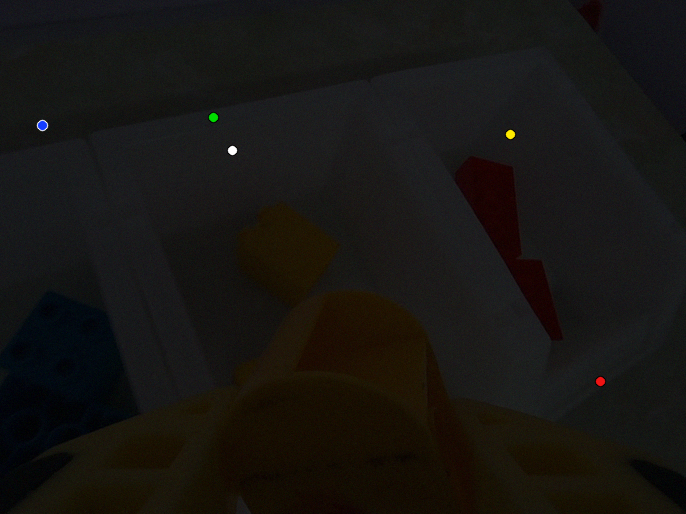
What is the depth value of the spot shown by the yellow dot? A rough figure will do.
271 millimetres.
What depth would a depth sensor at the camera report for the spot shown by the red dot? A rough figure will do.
About 218 millimetres.
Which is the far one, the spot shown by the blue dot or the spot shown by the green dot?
The spot shown by the blue dot, by depth.
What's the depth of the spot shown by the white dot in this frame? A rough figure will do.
The depth is 184 millimetres.
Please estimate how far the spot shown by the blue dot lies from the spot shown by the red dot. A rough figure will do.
It comes to 334 millimetres.
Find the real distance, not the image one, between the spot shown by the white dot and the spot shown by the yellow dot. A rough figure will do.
Around 183 millimetres.
